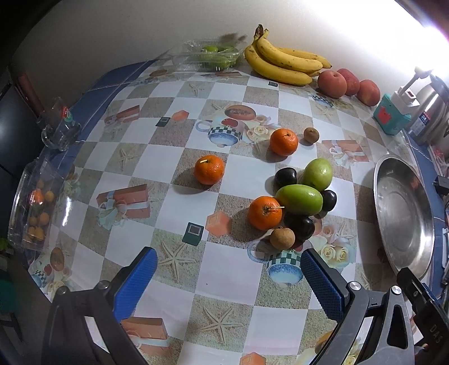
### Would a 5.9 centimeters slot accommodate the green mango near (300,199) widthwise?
Yes.

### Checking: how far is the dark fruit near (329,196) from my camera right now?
19 centimeters.

